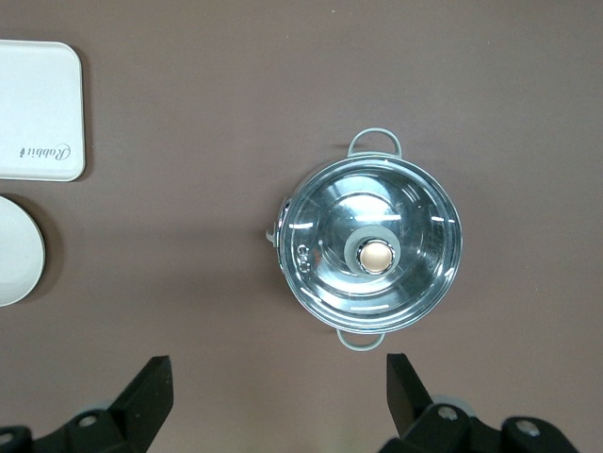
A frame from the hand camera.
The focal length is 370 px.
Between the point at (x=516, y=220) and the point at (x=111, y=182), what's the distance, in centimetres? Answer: 68.1 centimetres.
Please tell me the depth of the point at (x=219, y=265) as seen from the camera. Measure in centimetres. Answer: 62.8 centimetres.
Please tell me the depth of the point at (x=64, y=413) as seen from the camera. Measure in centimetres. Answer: 67.6 centimetres.
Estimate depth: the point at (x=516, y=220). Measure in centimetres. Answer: 59.8 centimetres.
